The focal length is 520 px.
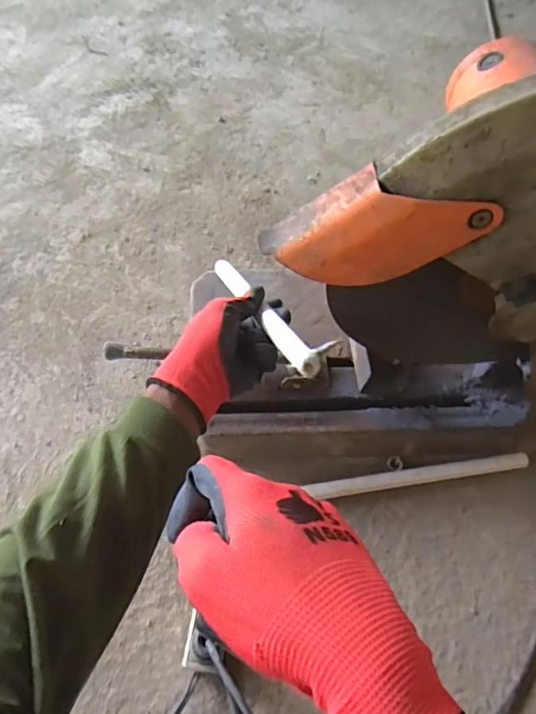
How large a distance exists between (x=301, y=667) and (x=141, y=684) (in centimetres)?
49.1

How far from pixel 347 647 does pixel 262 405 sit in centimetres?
47.9

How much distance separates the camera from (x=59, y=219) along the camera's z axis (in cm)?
93.4

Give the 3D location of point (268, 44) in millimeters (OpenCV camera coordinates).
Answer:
(1, -729, 1213)

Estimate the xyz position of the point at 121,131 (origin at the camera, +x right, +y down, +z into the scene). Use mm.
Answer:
(-299, -460, 1058)

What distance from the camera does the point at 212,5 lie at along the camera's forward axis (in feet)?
4.232

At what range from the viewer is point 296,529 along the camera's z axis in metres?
0.232

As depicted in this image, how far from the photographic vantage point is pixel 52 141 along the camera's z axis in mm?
1038

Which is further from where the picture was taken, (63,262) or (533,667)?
(63,262)

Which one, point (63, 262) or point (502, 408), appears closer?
point (502, 408)

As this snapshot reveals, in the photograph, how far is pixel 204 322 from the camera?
0.481 metres

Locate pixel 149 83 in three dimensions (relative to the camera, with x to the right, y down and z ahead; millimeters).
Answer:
(-259, -594, 1129)

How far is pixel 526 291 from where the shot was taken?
1.241 feet

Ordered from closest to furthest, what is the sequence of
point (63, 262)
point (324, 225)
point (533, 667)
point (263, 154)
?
1. point (324, 225)
2. point (533, 667)
3. point (63, 262)
4. point (263, 154)

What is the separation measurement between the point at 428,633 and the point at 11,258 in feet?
2.789

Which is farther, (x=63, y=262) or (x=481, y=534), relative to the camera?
(x=63, y=262)

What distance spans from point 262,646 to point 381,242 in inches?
9.88

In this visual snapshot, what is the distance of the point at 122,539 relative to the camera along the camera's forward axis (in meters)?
0.354

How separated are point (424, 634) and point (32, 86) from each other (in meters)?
1.256

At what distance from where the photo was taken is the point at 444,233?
0.339 meters

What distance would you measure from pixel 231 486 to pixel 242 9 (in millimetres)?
1377

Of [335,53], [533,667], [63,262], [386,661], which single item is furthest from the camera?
[335,53]

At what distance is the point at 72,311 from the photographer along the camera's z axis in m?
0.833
